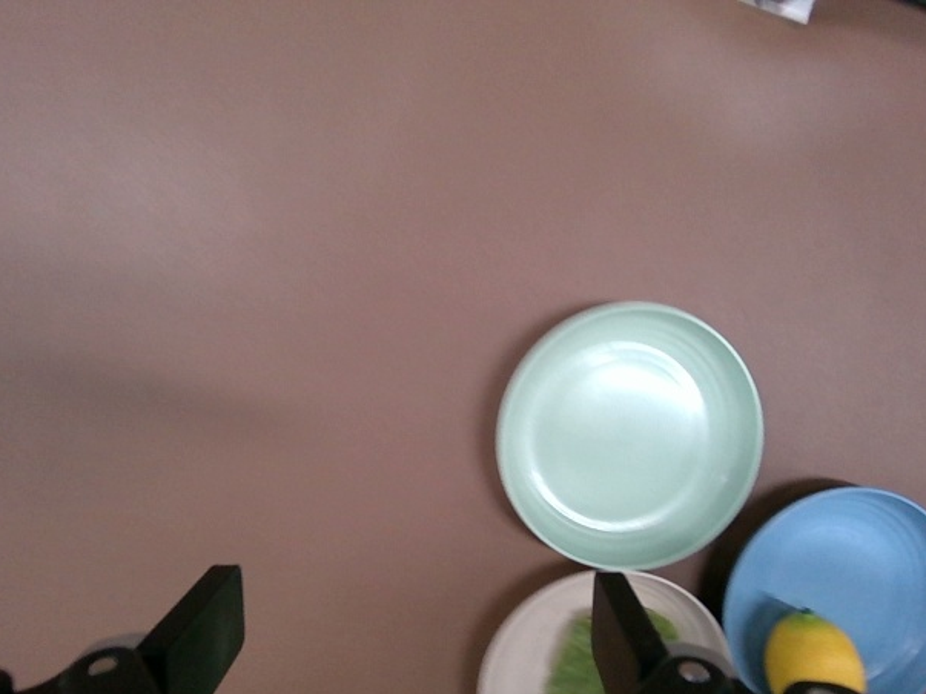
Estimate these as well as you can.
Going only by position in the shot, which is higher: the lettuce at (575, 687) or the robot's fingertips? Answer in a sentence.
The robot's fingertips are higher in the shot.
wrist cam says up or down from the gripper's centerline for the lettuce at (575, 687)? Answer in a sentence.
Camera frame says down.
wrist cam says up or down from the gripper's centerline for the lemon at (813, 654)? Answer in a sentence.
Camera frame says down.
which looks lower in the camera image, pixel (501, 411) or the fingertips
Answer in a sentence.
The fingertips are lower in the camera image.
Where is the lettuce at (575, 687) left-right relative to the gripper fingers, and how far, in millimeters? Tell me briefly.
Roughly 103 millimeters right.
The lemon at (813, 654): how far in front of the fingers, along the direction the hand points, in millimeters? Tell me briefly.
251 millimeters along the approach axis.
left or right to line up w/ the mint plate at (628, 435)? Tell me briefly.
Hmm, right.
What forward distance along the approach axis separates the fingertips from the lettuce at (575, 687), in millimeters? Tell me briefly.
282 millimeters more.
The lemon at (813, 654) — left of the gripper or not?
No.
